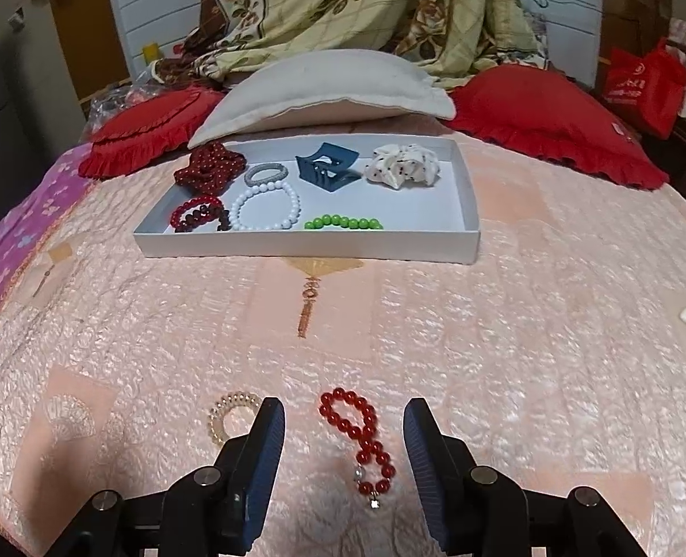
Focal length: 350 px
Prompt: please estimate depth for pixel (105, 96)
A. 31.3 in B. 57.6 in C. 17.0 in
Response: A.

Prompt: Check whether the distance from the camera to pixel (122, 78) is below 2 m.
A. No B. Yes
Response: B.

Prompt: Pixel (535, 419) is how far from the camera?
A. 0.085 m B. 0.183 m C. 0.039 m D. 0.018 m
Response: B.

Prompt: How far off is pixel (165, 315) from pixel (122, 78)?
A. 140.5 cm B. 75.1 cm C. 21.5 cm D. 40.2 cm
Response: A.

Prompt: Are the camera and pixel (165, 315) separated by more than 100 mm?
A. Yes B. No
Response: A.

